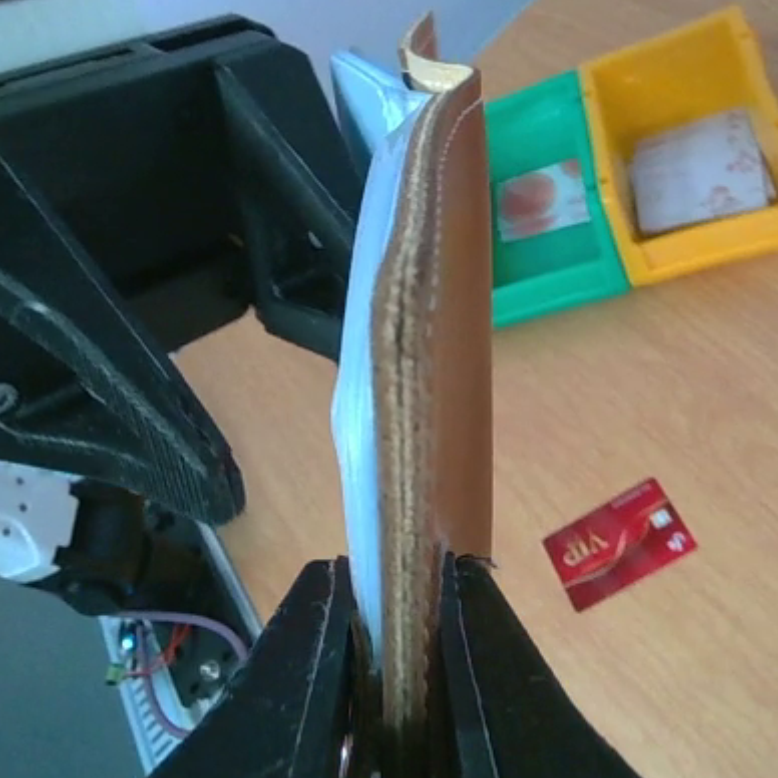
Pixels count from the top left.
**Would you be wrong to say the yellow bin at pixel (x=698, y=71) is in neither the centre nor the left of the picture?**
no

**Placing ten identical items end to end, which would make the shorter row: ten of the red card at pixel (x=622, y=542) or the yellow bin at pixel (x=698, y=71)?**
the red card

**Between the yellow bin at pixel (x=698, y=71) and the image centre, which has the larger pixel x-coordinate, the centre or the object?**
the object

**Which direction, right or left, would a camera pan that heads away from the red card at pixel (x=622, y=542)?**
left

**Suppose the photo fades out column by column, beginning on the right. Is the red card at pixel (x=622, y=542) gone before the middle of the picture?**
yes

